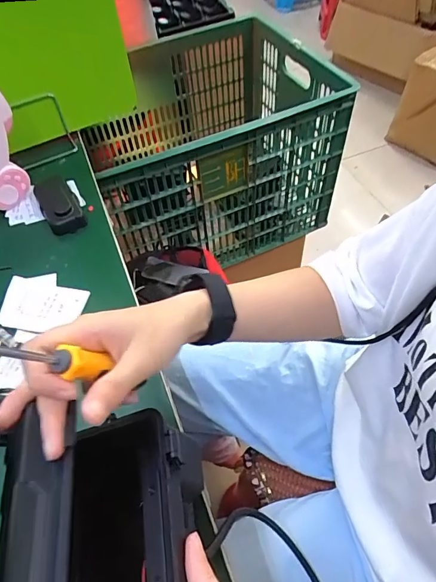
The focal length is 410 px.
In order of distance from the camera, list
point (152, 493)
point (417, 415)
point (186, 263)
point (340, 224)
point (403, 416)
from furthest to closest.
point (340, 224), point (186, 263), point (403, 416), point (417, 415), point (152, 493)

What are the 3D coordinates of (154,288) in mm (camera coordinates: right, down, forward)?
(-119, -4, 763)

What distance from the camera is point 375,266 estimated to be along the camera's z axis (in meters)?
0.383

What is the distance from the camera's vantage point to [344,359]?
0.557 metres

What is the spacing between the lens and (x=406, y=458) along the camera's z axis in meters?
0.401

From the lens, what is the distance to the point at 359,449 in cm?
49.1

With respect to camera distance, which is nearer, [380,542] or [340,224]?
[380,542]

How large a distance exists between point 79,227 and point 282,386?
357mm

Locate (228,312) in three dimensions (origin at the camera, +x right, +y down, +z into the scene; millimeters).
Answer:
(9, 18, 341)

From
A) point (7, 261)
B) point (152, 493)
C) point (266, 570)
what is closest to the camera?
point (152, 493)

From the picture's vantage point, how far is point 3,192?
0.580 m

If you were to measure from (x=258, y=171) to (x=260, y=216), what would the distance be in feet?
0.439

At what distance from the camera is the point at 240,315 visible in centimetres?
36.4

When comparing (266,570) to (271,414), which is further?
(271,414)

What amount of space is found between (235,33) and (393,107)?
2.645ft

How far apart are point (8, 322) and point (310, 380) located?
1.270 ft

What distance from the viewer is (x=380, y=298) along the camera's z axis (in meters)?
0.389

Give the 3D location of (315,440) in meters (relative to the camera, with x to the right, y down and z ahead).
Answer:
(0.133, 0.204, 0.558)

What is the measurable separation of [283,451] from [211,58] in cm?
95.4

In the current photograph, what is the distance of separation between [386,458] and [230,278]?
2.213 ft

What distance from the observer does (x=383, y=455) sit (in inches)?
17.65

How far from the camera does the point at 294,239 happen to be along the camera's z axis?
3.662 feet
